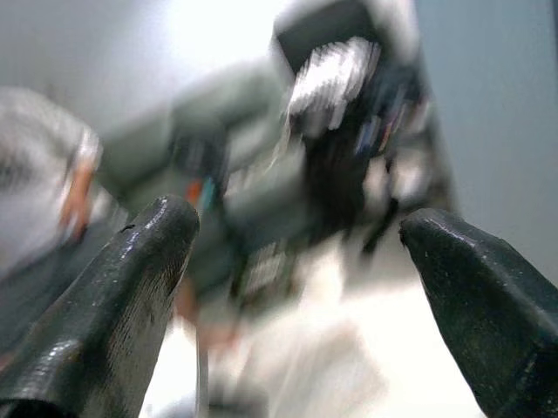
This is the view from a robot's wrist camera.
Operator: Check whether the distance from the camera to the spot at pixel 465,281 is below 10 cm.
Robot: yep
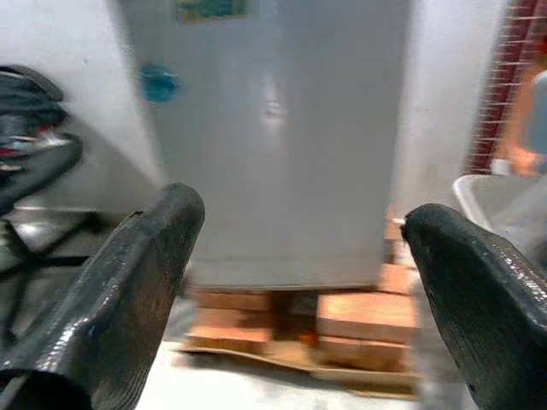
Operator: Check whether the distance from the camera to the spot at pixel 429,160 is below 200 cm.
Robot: yep
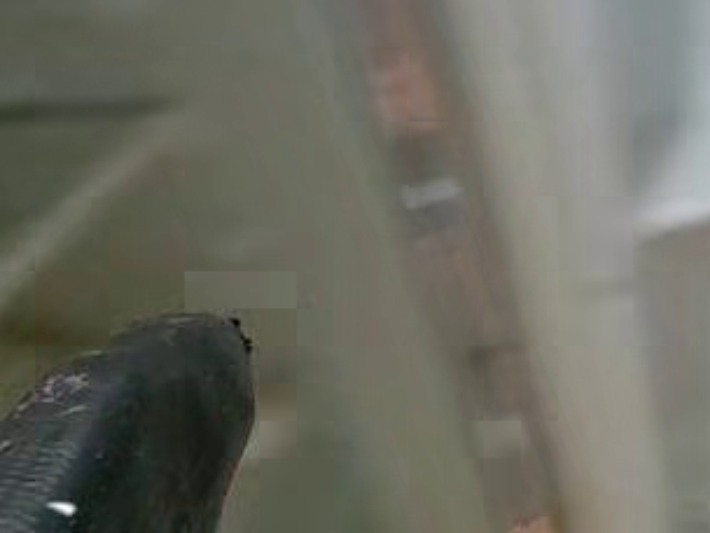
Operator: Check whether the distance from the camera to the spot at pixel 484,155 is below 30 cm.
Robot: nope
